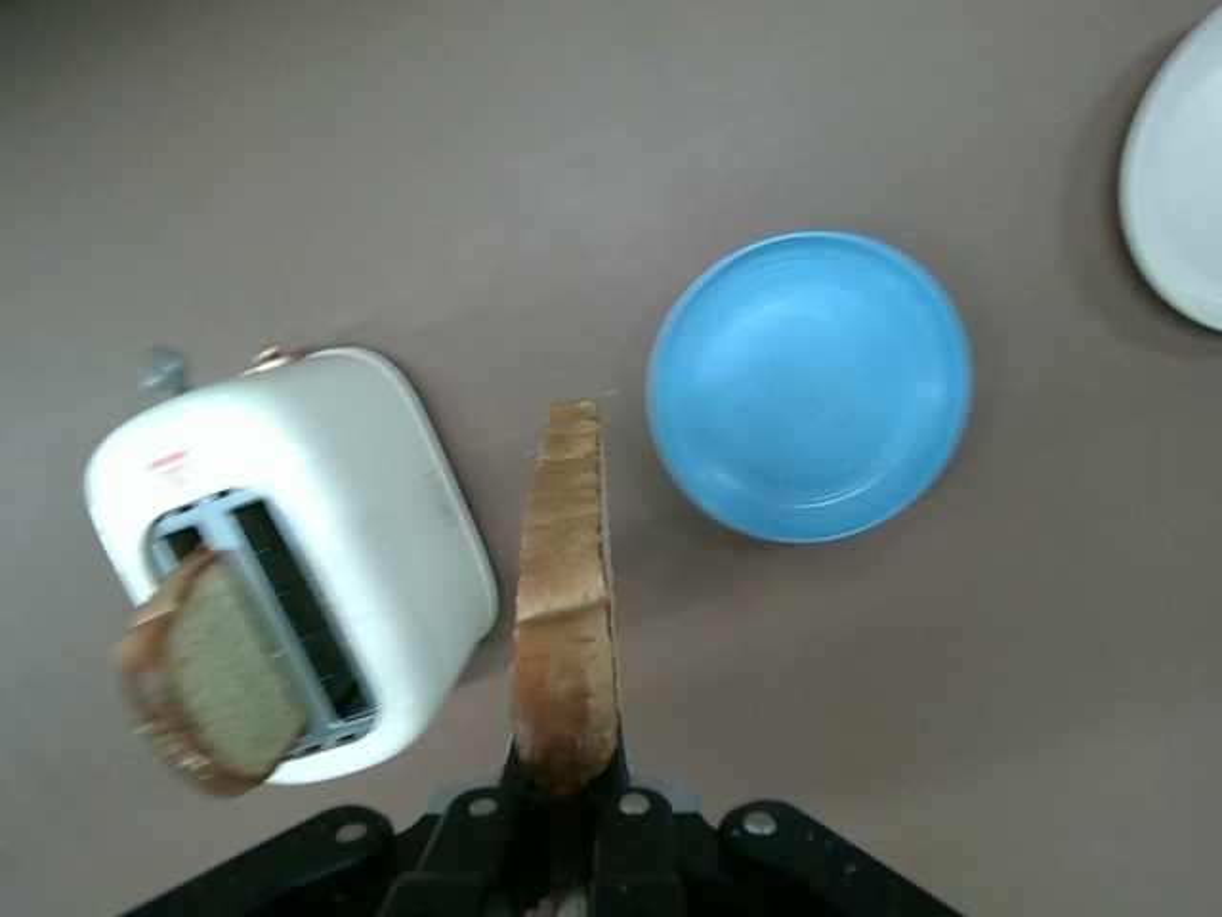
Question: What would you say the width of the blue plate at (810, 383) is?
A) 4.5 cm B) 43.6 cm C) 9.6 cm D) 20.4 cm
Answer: D) 20.4 cm

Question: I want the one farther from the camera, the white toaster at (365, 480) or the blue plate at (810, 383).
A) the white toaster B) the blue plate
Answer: B) the blue plate

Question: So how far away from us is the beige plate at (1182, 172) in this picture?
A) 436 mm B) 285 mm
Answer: A) 436 mm

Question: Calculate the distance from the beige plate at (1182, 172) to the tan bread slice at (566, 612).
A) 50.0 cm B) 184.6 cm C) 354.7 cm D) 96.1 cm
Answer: A) 50.0 cm

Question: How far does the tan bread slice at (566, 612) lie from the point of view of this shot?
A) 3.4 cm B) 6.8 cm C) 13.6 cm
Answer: C) 13.6 cm

